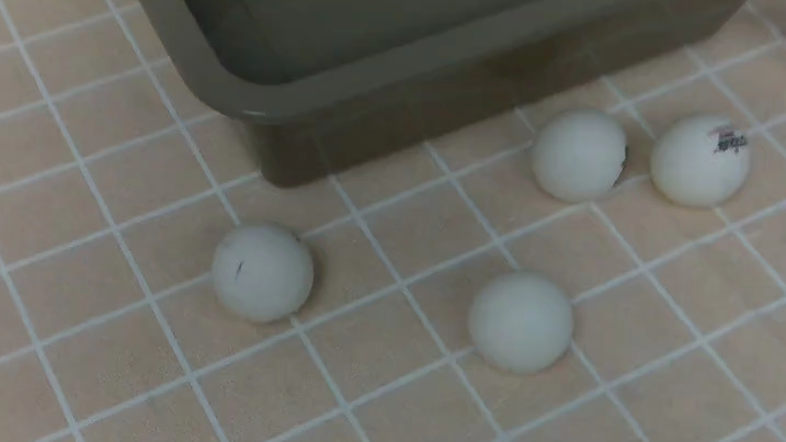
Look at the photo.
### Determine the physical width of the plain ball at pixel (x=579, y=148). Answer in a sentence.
For the plain ball at pixel (x=579, y=148), the width is 3.8 cm.

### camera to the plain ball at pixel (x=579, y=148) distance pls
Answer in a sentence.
Measured from the camera, the plain ball at pixel (x=579, y=148) is 40.8 cm away.

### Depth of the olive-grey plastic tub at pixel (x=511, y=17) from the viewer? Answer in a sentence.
From the viewpoint of this photo, the olive-grey plastic tub at pixel (x=511, y=17) is 36.6 cm away.

